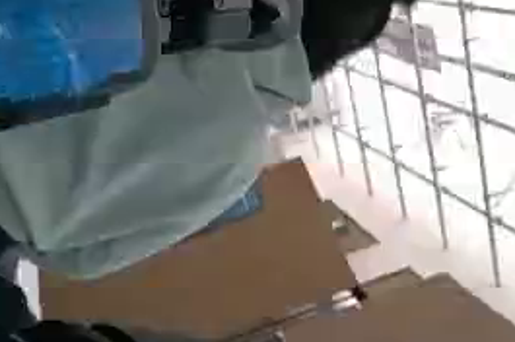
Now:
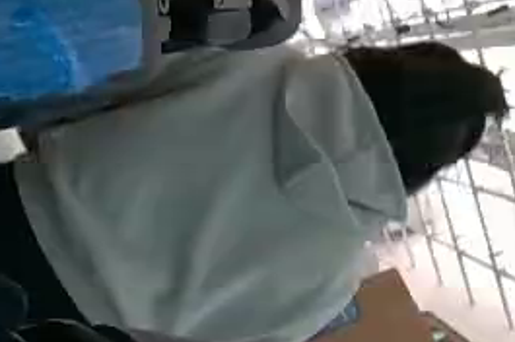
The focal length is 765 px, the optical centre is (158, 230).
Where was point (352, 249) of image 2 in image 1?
[256, 142]
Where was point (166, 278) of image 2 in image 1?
[62, 166]
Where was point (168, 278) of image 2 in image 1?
[64, 167]
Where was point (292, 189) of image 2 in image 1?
[197, 76]
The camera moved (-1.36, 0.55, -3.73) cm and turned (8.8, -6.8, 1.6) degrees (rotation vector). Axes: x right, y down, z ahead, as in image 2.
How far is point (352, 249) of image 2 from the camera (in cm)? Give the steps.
Same point in image 1: (256, 142)
Lens distortion: small
With the camera's turn undone = (256, 142) rotated by (-8.8, 6.8, -1.6) degrees = (349, 255)
Shift in y = 255 - 249 = 6 px, too small to triangulate
Estimated depth ≈ 85.1 cm
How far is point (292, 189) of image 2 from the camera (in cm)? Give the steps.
Same point in image 1: (197, 76)
Lens distortion: small
With the camera's turn undone = (197, 76) rotated by (-8.8, 6.8, -1.6) degrees = (285, 192)
Shift in x = 285 - 292 = -7 px, too small to triangulate
Estimated depth ≈ 81.3 cm
